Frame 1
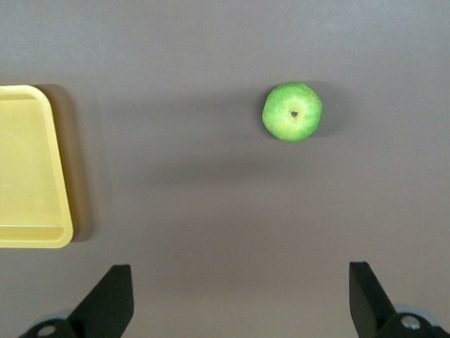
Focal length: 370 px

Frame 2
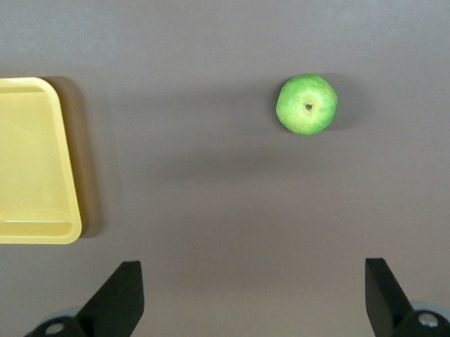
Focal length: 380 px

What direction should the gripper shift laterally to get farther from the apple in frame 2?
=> left
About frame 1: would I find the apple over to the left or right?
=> right
